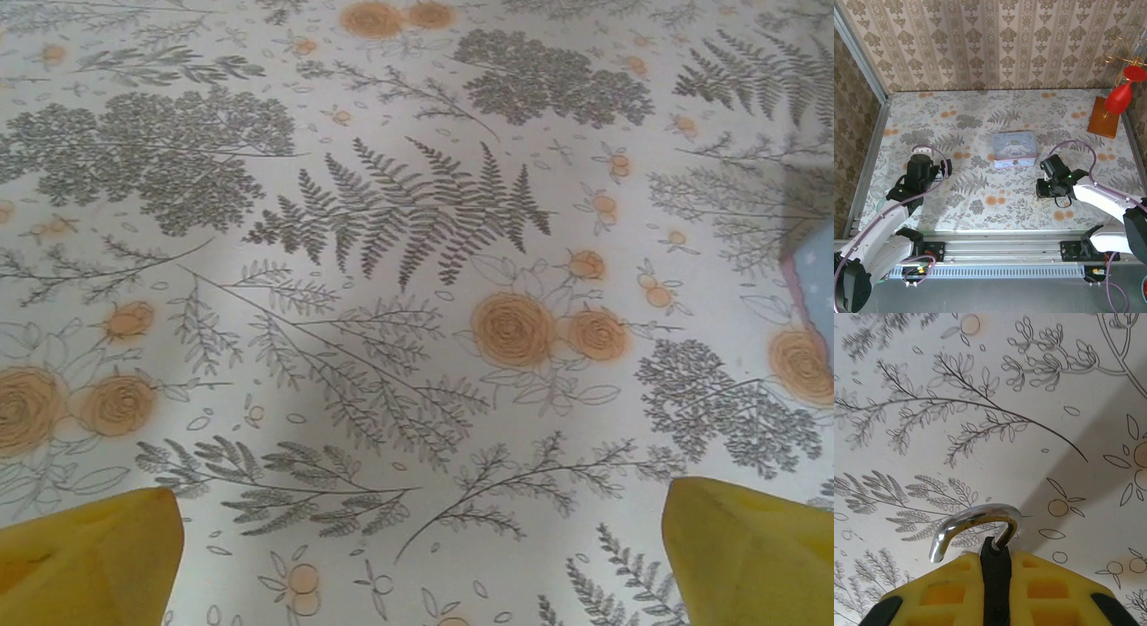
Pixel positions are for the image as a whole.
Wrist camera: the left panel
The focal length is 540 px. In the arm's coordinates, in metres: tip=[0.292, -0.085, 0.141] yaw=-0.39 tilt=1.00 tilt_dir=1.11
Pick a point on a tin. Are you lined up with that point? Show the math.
Tin: at (826, 292)
Going straight down, the gripper lands at: (383, 577)
Offset right in the picture ~ 0.218 m
Offset up in the picture ~ 0.127 m
Picture right, in the arm's axes = (cos(yaw), sin(yaw)) = (cos(-0.39), sin(-0.39)) = (0.925, -0.380)
Picture up, in the arm's axes = (-sin(yaw), cos(yaw)) = (0.380, 0.925)
Move = offset right * picture right + offset up * picture up = 0.218 * (0.925, -0.380) + 0.127 * (0.380, 0.925) = (0.250, 0.035) m
Goal = tip + move = (0.292, -0.085) + (0.250, 0.035) = (0.542, -0.050) m
Distance to move = sqrt(0.250**2 + 0.035**2) = 0.252 m
Lined up (within 0.02 m)? 0.252 >= 0.02, so no
